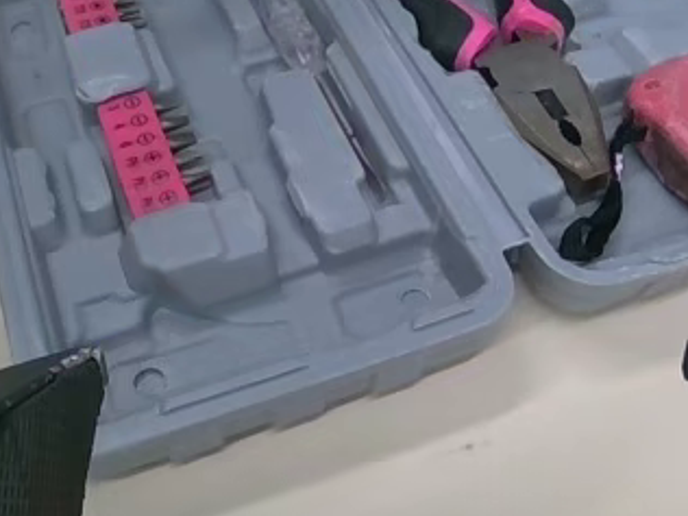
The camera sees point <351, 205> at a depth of 9.1 inches.
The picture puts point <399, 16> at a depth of 10.9 inches.
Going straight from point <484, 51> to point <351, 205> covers 3.0 inches.
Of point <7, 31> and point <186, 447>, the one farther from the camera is point <7, 31>.
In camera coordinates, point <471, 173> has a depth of 9.3 inches.
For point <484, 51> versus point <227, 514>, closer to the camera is point <227, 514>.
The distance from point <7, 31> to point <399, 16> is 5.1 inches.
